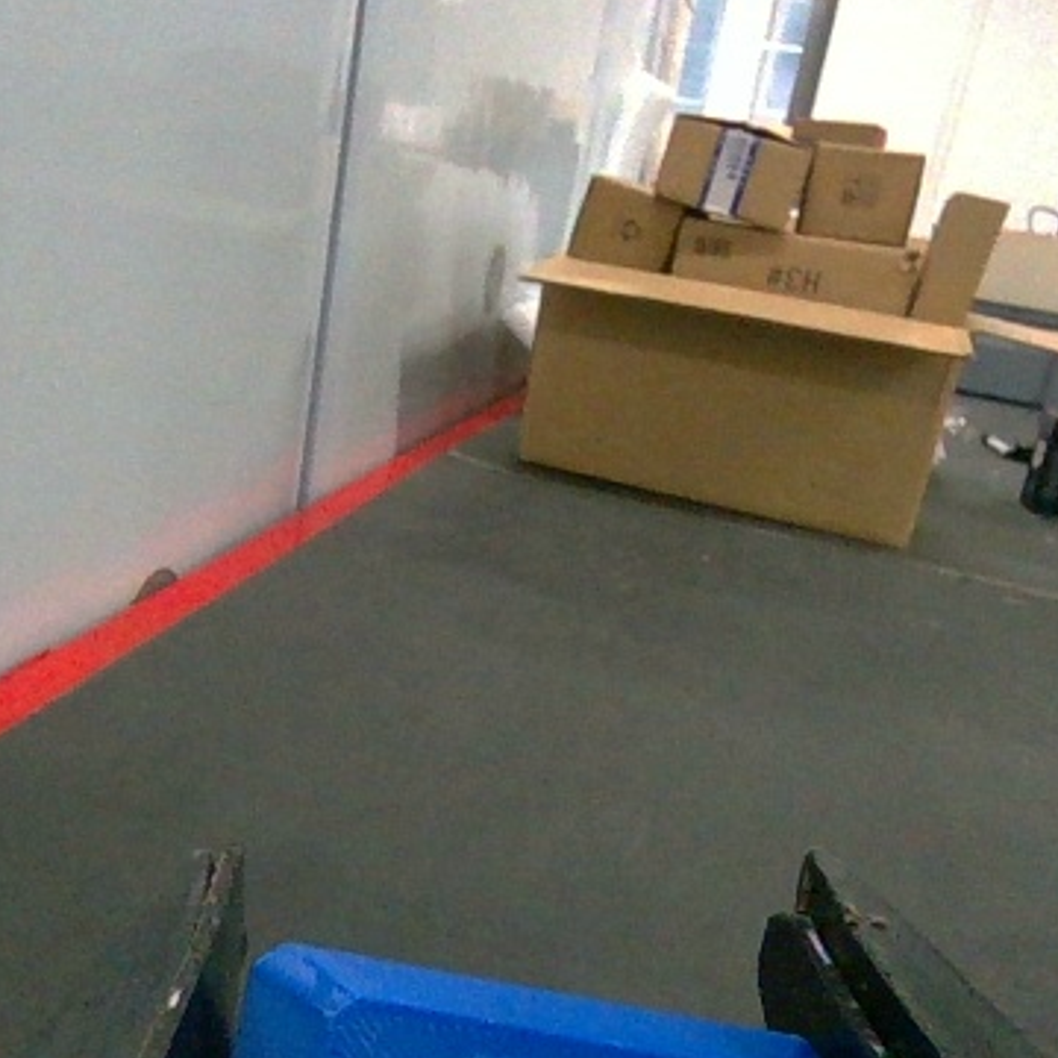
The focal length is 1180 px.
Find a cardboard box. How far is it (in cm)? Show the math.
Position in the image: (724, 171)
Edge pixels: (666, 155), (803, 189)
Size in pixels = sqrt((803 - 666)^2 + (189 - 155)^2) = 141 px
Physical size ≈ 15.5 cm
Distance from the camera = focal length * physical size / size in pixels = 1180 * 15.5 / 141 = 129.7 cm
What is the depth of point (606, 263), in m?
1.398
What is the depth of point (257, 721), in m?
0.729
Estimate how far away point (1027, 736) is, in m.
0.878
